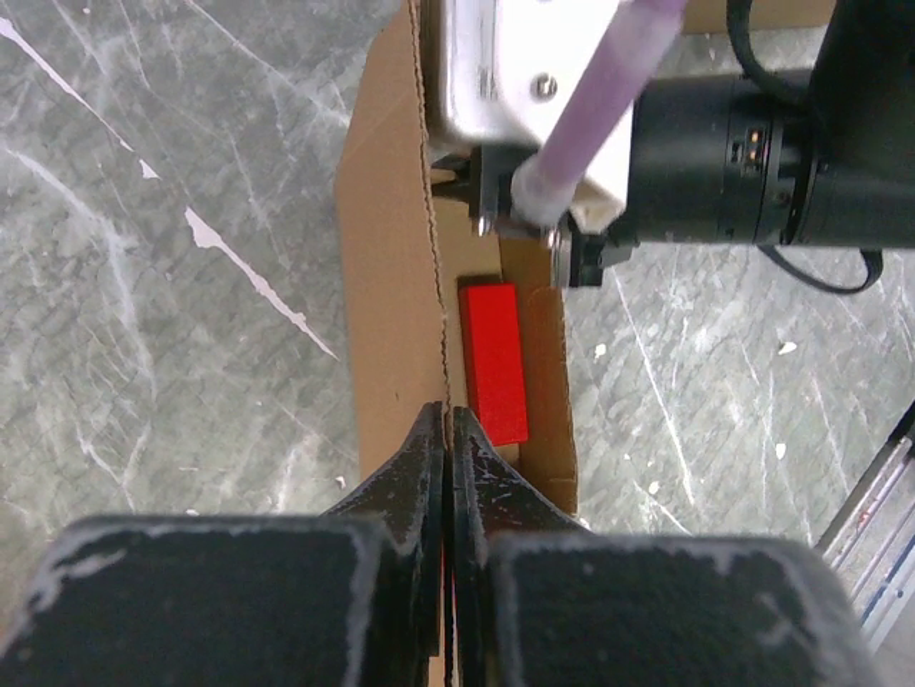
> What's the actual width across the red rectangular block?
3.0 centimetres.
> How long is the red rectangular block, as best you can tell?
8.7 centimetres.
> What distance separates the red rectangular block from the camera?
30.0 centimetres.
